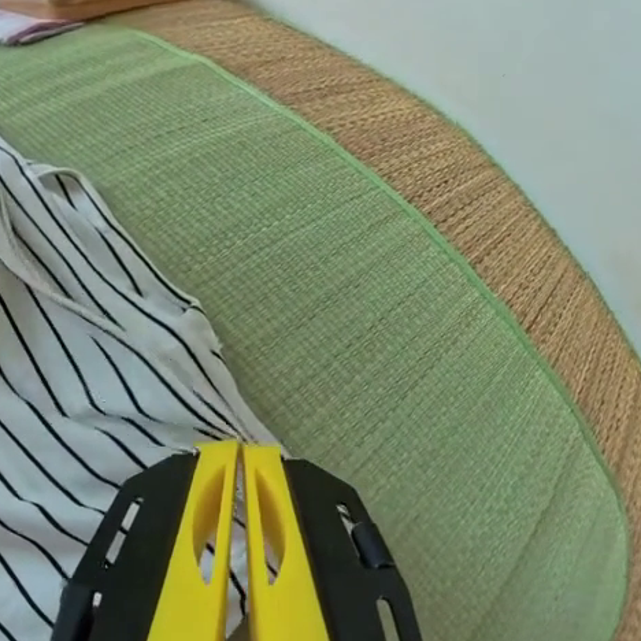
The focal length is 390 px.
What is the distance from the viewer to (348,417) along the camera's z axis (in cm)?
30.3

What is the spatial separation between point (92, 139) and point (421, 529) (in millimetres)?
505

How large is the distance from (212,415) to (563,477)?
38.0cm

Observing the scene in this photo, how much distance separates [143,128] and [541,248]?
0.553 meters

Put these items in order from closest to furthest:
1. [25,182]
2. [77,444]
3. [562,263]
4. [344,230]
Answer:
[77,444], [25,182], [344,230], [562,263]

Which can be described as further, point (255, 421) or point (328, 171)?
point (328, 171)

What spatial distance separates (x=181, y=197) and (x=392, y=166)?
0.918 feet

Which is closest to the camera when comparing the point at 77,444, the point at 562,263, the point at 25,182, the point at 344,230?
the point at 77,444

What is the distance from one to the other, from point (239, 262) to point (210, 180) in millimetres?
110

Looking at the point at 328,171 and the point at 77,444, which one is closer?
the point at 77,444

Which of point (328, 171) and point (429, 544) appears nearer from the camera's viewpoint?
point (429, 544)

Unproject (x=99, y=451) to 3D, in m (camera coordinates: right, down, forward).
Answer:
(-0.139, 0.075, 0.205)

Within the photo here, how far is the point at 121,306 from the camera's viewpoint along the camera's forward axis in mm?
263

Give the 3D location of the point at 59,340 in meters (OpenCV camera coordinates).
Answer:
(-0.179, 0.002, 0.233)

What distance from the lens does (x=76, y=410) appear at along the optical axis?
0.215m

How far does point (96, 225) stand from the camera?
1.006 feet

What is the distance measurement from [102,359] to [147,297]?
6.6 centimetres

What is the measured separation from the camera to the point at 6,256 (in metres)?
0.250

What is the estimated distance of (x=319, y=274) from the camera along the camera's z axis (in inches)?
14.51

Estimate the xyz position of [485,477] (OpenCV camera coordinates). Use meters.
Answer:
(0.158, 0.131, 0.325)

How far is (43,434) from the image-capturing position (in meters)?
0.198

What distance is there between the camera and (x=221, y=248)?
1.131 ft

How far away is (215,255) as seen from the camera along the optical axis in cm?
33.8
